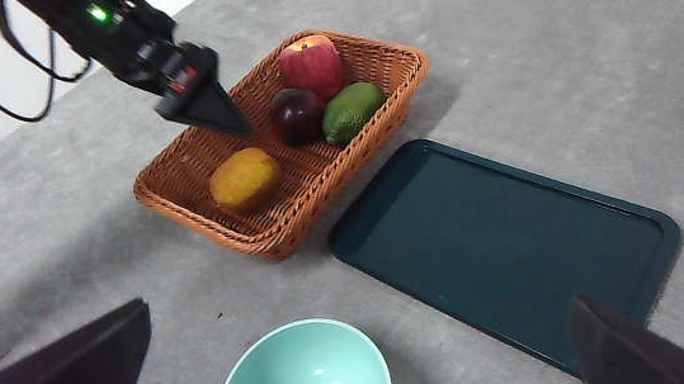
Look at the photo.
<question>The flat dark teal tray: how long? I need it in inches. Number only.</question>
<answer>10.6</answer>
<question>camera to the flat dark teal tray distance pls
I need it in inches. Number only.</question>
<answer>19.2</answer>
